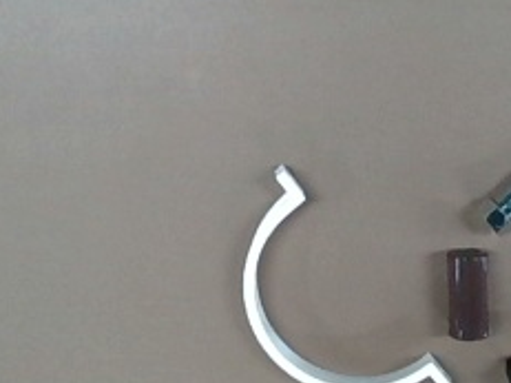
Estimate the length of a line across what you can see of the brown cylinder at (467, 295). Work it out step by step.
True size ≈ 6.4 cm
Endpoints: (467, 249), (467, 339)
Apparent size = 339 - 249 = 90 px
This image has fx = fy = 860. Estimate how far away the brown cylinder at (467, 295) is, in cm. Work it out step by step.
Depth = focal length · true size / apparent size = 860 · 6.4 / 90 = 61.2 cm
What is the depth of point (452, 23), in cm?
59.6
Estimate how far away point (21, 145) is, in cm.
62.4
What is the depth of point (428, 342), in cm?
63.3
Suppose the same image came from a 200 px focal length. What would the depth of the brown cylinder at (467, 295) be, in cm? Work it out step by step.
Depth = focal length · true size / apparent size = 200 · 6.4 / 90 = 14.2 cm
